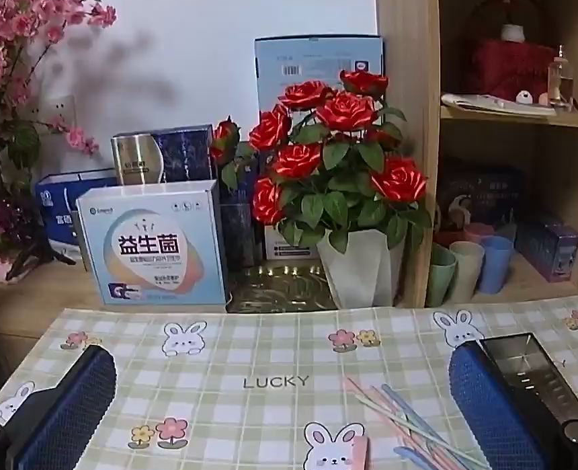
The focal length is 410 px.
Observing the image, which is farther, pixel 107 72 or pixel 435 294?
pixel 107 72

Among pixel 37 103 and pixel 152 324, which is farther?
pixel 37 103

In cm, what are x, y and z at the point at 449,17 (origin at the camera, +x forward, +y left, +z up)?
(79.3, -36.5, 48.8)

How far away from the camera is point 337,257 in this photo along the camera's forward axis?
68.2cm

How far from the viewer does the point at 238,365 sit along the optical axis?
1.946ft

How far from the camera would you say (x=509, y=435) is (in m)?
0.075

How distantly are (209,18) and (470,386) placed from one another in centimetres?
94.5

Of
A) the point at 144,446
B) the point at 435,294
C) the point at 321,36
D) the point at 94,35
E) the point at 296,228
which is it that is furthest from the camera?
the point at 94,35

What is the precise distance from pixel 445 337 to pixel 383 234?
0.199 meters

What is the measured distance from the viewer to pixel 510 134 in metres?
0.901

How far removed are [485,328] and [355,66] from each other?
0.572 metres

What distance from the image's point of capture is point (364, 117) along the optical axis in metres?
0.504

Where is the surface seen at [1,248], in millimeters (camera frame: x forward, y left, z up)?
(932, 782, -40)

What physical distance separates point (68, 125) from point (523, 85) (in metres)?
1.076

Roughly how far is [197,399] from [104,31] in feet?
2.817

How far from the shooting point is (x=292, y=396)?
0.531 meters

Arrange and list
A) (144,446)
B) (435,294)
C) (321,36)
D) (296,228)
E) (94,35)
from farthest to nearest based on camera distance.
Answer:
(94,35), (321,36), (435,294), (296,228), (144,446)

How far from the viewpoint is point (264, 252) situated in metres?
0.955

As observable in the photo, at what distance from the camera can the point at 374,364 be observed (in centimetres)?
58.1

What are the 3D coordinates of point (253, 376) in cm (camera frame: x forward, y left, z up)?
(57.0, 5.1, -20.3)

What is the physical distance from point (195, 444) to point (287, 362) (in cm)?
19.5

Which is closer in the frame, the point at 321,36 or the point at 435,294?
the point at 435,294

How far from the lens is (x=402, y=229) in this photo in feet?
1.918
